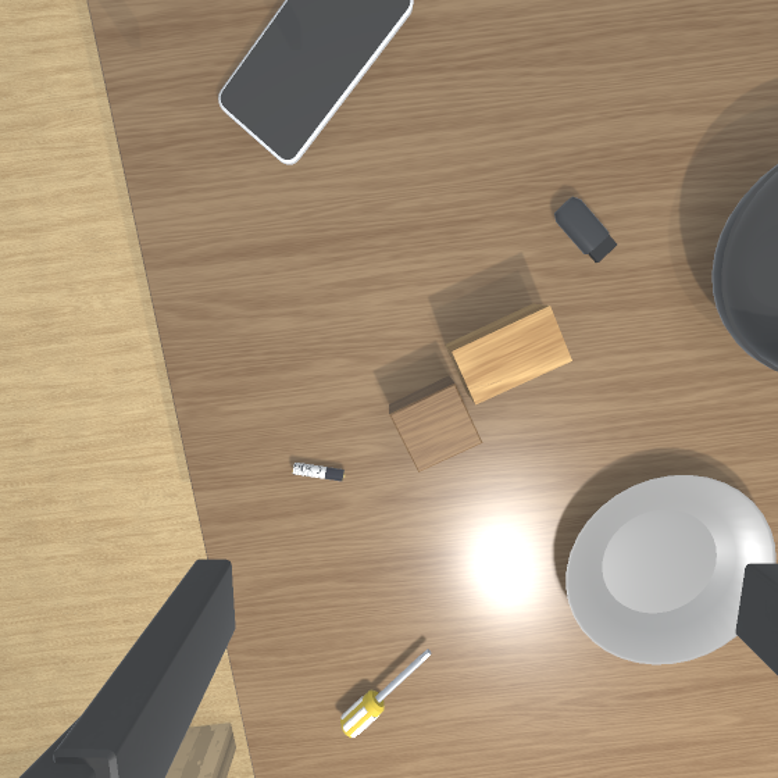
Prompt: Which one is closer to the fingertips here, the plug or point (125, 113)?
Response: The plug.

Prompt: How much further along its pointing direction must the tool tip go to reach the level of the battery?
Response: About 32.8 centimeters.

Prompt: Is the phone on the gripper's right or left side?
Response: Left.

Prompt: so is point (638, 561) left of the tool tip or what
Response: Nope.

